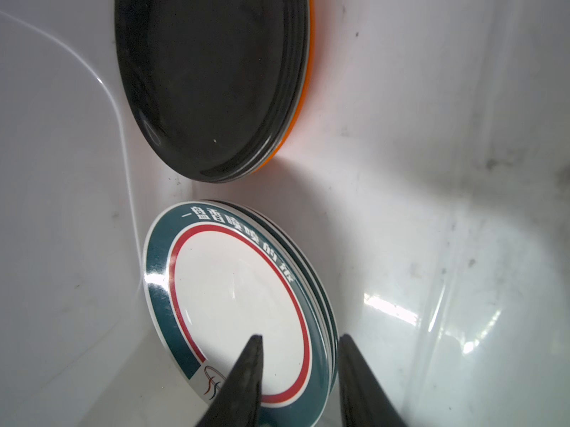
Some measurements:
[request] How far is the orange plate @ 293,121 from where the picture was taken?
[reply] 13.4 cm
[request] Tell me how far into the scene the surface at 102,287 sits, measured from the camera.
[reply] 22.0 cm
[request] Along the viewing direction, how far away is the surface at 76,127?
[reply] 18.2 cm
